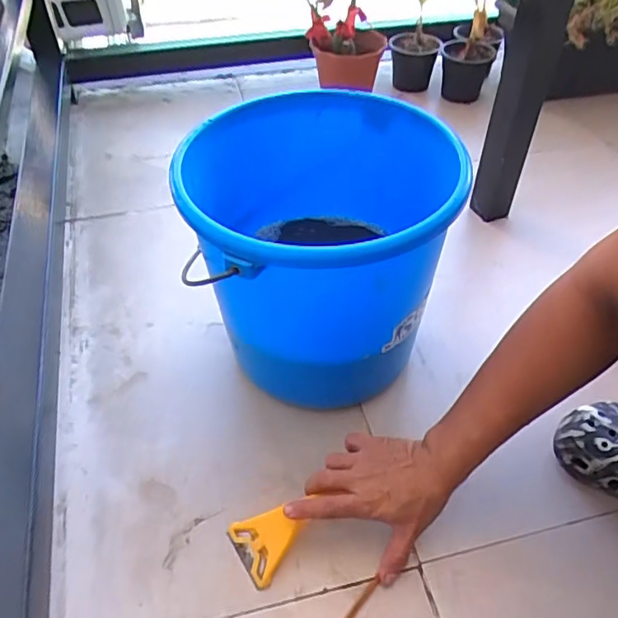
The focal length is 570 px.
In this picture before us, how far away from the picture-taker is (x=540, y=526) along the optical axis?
0.533m

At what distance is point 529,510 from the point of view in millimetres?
550

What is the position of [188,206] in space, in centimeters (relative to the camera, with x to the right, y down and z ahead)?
(-9.7, -8.3, 46.0)

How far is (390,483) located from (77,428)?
339 mm

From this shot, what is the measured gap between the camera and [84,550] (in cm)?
51.7

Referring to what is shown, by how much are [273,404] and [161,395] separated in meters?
0.126

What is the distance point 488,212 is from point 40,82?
812 mm

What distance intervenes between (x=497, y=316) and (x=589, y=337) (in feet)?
1.054

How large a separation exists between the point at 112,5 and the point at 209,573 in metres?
1.330

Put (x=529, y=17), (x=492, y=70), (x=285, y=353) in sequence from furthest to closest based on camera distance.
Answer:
(x=492, y=70) > (x=529, y=17) > (x=285, y=353)

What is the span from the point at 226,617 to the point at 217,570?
0.129 feet

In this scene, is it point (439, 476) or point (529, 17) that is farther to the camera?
point (529, 17)

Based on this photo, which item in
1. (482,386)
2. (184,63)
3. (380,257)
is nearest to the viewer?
(380,257)

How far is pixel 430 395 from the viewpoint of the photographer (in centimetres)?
65.5

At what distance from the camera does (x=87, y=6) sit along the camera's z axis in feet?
4.243

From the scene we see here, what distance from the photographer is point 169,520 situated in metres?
0.543

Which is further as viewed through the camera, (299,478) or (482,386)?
(299,478)

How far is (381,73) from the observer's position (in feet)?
3.569

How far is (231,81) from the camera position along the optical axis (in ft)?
3.635

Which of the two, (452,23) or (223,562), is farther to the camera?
(452,23)

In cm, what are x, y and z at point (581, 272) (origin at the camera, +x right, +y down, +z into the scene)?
(20.4, -2.8, 42.6)

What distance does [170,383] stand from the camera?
2.144 ft

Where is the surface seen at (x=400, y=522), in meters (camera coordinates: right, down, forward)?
(0.080, 0.185, 0.492)
